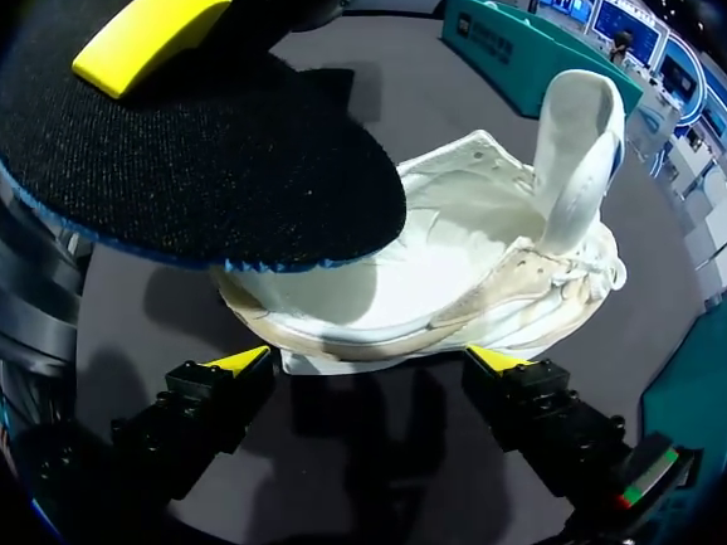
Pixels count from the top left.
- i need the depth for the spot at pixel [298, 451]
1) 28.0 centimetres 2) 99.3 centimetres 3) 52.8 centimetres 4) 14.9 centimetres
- 4
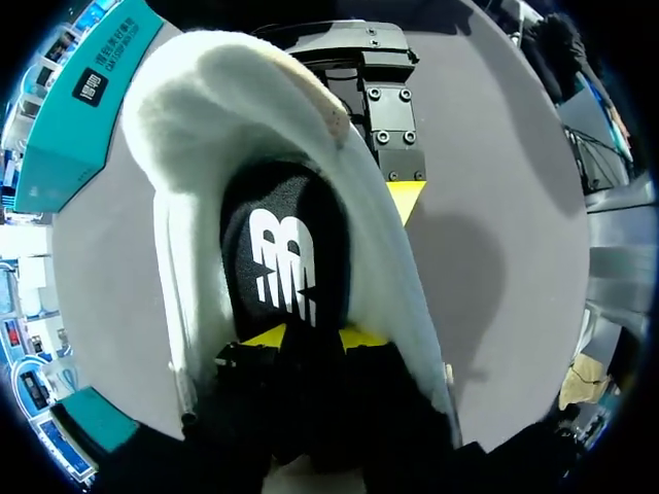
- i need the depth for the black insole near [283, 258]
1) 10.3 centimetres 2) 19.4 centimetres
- 1
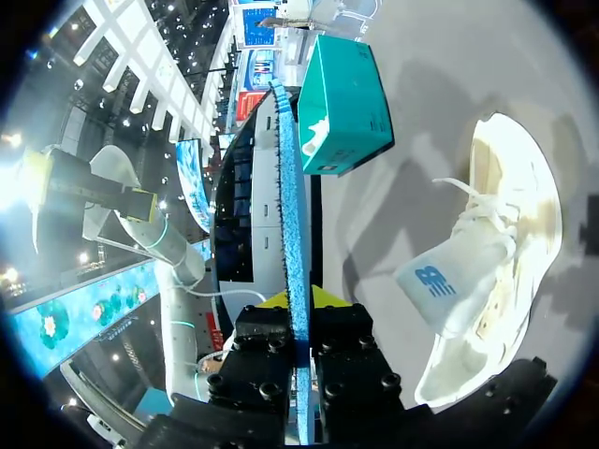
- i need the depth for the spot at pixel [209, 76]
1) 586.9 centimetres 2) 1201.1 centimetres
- 1
